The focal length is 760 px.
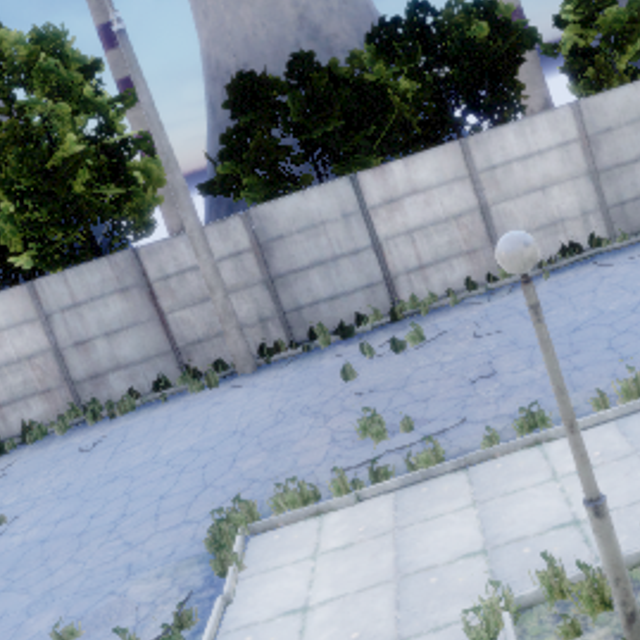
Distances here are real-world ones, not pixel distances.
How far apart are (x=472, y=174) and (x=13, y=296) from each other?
1210 centimetres

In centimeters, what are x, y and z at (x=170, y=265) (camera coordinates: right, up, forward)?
(-368, 147, 1974)

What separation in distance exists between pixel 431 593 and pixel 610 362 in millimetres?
5448

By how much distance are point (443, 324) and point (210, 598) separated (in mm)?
9043

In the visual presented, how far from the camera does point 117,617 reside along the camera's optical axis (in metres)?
9.84

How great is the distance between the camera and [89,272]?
66.2ft

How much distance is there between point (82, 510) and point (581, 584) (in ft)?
32.2

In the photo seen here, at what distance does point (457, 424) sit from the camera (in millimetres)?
11373

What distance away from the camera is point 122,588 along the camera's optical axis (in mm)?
10563

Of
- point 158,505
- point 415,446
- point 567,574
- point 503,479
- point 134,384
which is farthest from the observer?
point 134,384

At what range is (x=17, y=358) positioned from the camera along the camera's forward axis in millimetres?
20891

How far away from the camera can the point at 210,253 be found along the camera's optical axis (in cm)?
1849

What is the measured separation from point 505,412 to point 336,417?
353 cm

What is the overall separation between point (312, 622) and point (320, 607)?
0.22 metres

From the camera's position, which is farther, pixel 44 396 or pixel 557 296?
pixel 44 396

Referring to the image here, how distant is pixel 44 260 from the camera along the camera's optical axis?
70.1ft

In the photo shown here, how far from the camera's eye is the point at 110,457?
54.1ft

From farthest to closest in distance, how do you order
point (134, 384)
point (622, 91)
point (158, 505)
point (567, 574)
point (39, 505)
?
point (134, 384)
point (622, 91)
point (39, 505)
point (158, 505)
point (567, 574)

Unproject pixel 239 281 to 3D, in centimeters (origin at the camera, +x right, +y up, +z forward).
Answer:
(-197, 105, 1975)

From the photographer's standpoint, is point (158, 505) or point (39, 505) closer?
point (158, 505)

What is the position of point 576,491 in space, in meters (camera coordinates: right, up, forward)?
(2.92, -1.90, 8.51)

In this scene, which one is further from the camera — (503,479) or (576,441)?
(503,479)

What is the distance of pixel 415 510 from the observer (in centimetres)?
953
